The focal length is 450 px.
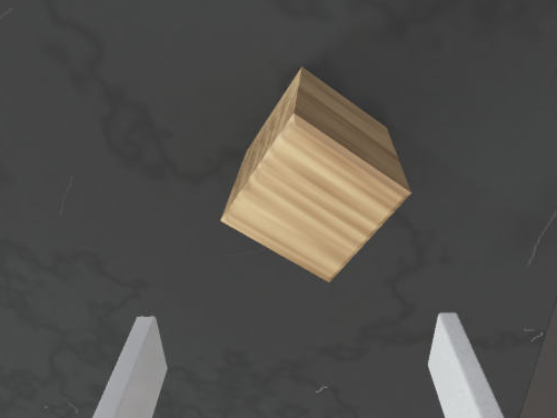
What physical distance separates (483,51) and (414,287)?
0.263 ft

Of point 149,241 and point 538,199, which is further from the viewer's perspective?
point 149,241

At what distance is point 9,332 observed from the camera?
0.18m

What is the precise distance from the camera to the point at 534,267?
0.15 meters

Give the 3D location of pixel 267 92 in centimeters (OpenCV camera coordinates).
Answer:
(-0.3, -3.2, 12.7)

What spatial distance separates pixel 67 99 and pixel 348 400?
15.6 cm

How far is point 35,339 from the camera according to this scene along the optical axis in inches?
7.23

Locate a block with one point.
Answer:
(317, 179)

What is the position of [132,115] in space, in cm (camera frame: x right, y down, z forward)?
(-4.2, -2.7, 13.4)

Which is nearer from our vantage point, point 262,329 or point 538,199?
point 538,199

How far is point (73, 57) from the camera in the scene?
12.7cm

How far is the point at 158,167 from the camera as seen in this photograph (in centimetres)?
14.1

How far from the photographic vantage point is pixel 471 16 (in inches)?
4.44

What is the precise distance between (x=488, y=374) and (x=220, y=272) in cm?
11.6

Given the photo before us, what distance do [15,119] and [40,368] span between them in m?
0.11

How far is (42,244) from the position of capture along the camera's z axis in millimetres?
160

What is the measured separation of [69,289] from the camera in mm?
169
